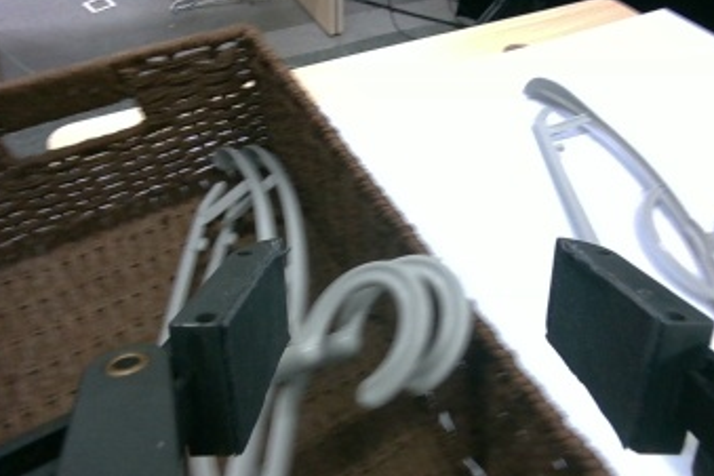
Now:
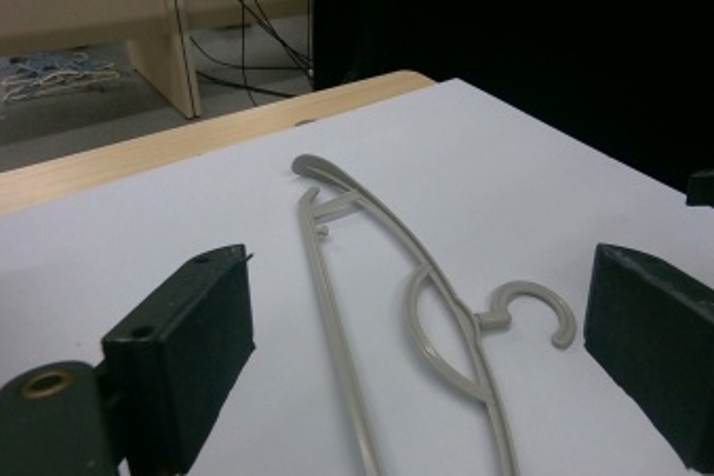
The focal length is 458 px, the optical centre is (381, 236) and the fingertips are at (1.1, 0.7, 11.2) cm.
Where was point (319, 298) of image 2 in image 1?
[565, 202]
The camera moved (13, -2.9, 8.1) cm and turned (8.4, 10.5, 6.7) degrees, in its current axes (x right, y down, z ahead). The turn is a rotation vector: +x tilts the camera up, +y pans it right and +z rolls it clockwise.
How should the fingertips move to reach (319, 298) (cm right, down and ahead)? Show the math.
Match in image 1: (565, 202)
Lens distortion: small
With the camera's turn undone = (565, 202) rotated by (-8.4, -10.5, -6.7) degrees = (472, 254)
Shift in x = 472 - 319 = 153 px
Pixels from centre = 472 - 381 = 91 px
Depth = (focal length * move right - pixels from centre * move ahead) / shift = (458 * 13 - 91 * 8.1) / 153 = (5954 - 737.1) / 153 = 5216.9 / 153 = 34.1 cm
Right of the camera = (x - centre x) * depth / focal length = (319 - 381) * 34.1 / 458 = -4.6 cm
Down from the camera = (y - centre y) * depth / focal length = (298 - 236) * 34.1 / 458 = 4.6 cm
Offset = (right, down, depth) - fingertips = (-4.6, 4.6, 34.1) - (1.1, 0.7, 11.2) = (-5.7, 3.9, 22.9) cm
Between the fingers? no
